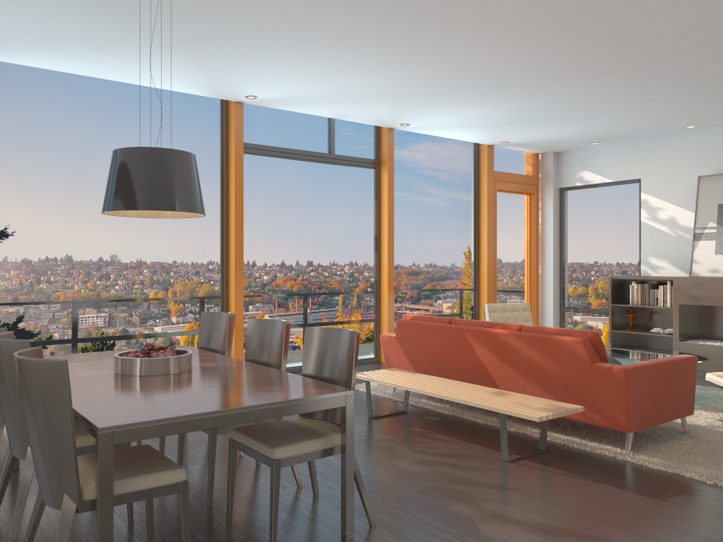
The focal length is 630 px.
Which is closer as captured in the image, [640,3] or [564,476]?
[564,476]

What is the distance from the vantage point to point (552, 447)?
4.52m

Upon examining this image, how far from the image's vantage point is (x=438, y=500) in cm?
349

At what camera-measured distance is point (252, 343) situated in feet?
13.2

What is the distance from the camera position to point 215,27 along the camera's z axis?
4.82 metres

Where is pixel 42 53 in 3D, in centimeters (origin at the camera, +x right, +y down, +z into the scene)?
(-276, -184, 541)

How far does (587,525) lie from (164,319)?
488 centimetres

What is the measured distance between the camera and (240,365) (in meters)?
3.76

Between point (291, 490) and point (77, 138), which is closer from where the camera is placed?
point (291, 490)

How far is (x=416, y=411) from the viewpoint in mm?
5633

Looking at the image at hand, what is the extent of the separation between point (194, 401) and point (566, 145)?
8220 mm

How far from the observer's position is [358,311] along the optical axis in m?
8.28

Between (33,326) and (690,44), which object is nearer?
(690,44)

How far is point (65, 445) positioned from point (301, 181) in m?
5.70

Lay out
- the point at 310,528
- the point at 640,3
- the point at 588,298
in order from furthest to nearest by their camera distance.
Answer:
1. the point at 588,298
2. the point at 640,3
3. the point at 310,528

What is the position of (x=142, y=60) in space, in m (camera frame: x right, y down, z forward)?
(-1.95, -1.84, 5.60)

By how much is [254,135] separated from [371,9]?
3183 millimetres

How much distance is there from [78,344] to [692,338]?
7135 mm

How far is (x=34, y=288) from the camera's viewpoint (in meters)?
5.96

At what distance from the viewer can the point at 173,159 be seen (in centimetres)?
341

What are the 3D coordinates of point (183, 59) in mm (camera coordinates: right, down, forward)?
(-1588, -1835, 5577)

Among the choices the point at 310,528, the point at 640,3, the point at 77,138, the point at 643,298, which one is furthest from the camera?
the point at 643,298

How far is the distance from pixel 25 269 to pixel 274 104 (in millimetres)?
3113
